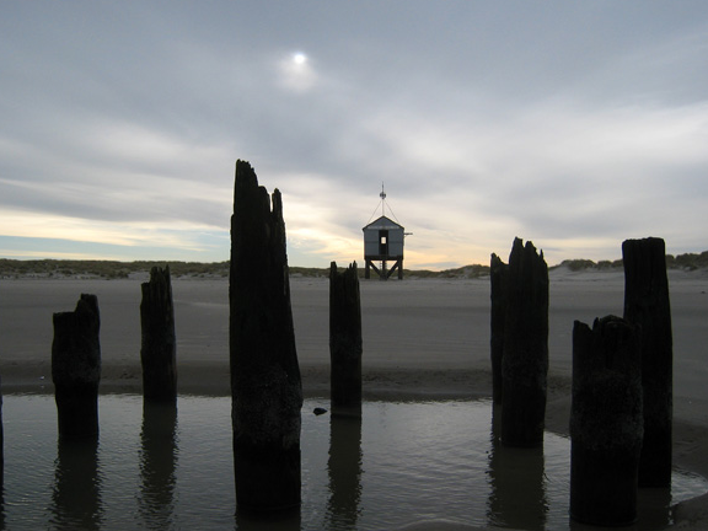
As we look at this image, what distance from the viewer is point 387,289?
38679 millimetres

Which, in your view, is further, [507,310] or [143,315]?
[143,315]

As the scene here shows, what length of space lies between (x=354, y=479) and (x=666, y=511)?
316 centimetres

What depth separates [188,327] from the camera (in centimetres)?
1881

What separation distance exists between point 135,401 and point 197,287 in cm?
3250

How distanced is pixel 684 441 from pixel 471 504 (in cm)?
343

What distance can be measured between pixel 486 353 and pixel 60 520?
10.9 meters

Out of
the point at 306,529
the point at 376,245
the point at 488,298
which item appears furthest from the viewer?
the point at 376,245

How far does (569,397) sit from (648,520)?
16.8 ft

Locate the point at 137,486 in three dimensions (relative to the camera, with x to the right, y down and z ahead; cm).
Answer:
(-240, 244, 671)

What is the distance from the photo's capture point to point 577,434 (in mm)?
5773

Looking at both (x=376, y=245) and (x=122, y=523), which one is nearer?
(x=122, y=523)

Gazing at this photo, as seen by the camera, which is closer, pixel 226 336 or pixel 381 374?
pixel 381 374

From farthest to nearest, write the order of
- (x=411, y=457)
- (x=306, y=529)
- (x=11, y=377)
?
(x=11, y=377), (x=411, y=457), (x=306, y=529)

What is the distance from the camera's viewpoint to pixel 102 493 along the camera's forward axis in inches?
255

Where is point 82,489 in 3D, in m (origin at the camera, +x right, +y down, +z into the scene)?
(-2.94, 2.44, 6.55)

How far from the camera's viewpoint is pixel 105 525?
5603 millimetres

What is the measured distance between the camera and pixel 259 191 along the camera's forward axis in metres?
6.05

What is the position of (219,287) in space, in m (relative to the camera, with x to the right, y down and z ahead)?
(-9.45, 1.52, 43.05)

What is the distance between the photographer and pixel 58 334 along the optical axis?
8.69 m

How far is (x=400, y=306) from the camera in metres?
25.9

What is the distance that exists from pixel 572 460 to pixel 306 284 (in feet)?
130

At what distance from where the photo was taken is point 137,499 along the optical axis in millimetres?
6286
